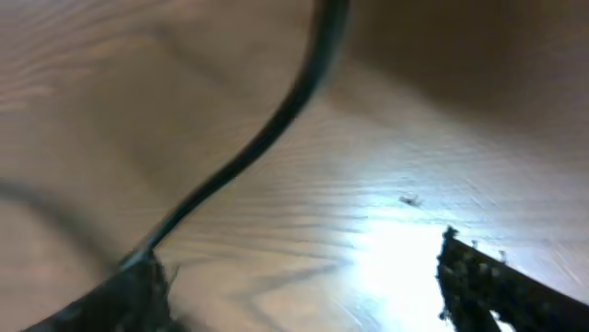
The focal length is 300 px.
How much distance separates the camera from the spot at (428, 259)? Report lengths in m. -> Around 0.170 m.
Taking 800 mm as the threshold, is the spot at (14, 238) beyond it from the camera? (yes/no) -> no
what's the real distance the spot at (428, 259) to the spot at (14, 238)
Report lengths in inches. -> roughly 21.1 in
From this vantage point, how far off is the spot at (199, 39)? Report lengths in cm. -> Approximately 21.0 cm.
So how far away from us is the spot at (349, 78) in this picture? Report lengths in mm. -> The depth is 170 mm.
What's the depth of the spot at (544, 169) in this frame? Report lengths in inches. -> About 5.4 in from the camera.
